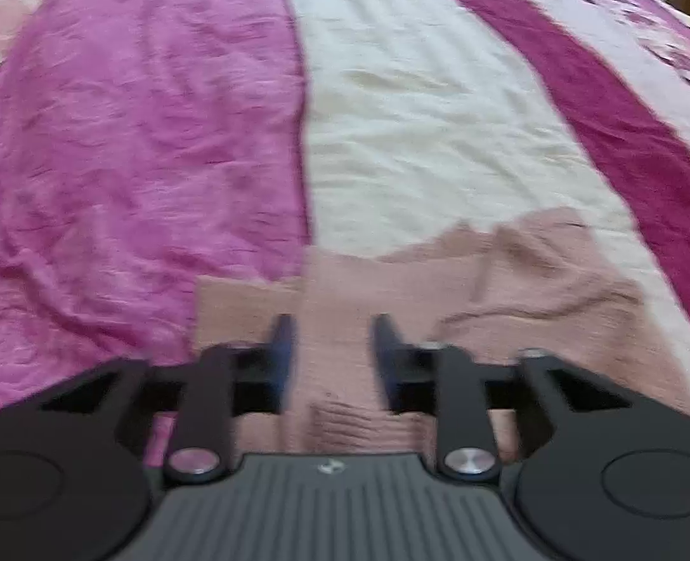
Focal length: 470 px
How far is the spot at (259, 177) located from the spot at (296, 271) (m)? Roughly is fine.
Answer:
0.09 metres
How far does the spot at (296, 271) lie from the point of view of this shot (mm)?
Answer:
305 millimetres
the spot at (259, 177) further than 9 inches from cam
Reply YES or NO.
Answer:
YES
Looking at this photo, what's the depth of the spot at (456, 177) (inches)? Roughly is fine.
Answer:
15 inches
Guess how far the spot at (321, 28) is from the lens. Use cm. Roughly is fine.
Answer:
52 centimetres
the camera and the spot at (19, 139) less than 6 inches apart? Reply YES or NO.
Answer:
NO
